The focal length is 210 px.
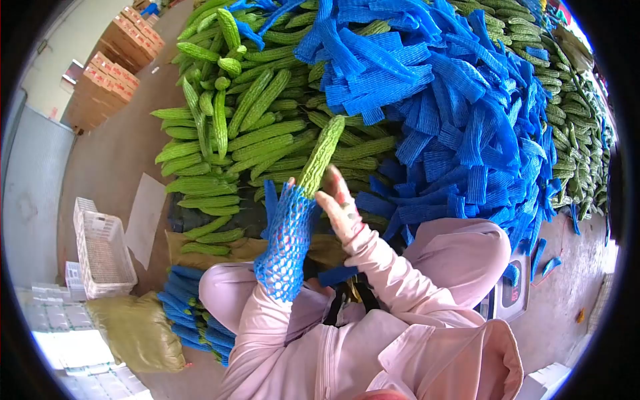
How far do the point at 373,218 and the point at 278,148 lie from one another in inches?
15.53

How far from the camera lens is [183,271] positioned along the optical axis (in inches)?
31.54

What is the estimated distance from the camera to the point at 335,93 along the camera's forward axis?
1.531ft

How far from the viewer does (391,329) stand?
0.242 m

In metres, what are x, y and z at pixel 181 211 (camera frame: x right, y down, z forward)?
(-0.668, 0.091, 0.900)

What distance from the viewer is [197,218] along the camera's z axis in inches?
34.42

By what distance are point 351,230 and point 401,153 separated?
29.3 cm

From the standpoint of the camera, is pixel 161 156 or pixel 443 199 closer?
pixel 443 199

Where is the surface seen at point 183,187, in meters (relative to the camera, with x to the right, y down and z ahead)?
(-0.533, -0.027, 0.730)

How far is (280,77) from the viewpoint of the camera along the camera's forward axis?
567 mm

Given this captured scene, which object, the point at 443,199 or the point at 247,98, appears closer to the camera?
the point at 443,199

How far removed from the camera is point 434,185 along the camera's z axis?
480 millimetres

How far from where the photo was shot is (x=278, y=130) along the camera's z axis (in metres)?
0.642

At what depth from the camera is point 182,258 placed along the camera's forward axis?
847mm

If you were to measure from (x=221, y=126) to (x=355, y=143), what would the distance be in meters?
0.421

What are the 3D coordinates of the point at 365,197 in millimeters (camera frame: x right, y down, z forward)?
(164, 12, 612)

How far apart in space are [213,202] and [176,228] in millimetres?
327

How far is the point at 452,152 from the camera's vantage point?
0.428 metres

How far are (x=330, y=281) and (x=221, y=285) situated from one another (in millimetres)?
361

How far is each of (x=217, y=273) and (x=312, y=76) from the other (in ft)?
1.991
